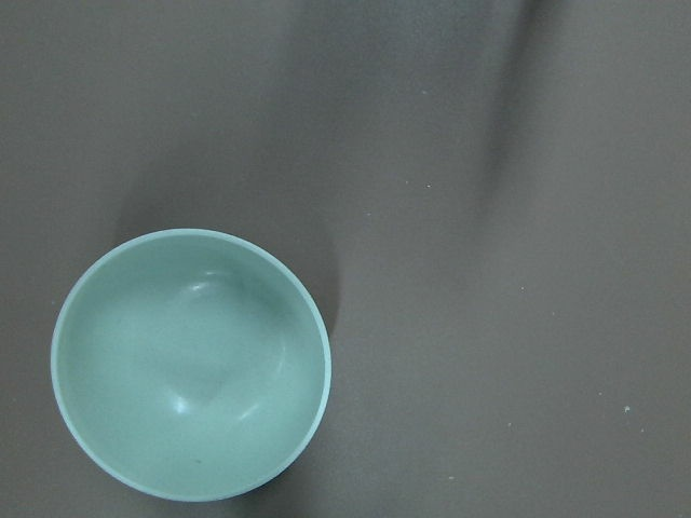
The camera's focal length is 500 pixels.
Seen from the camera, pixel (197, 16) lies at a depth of 28cm.
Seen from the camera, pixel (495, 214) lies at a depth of 29cm.
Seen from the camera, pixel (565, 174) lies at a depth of 29cm.
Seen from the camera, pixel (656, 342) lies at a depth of 30cm.
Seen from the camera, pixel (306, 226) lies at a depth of 29cm.
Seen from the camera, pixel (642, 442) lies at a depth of 30cm.
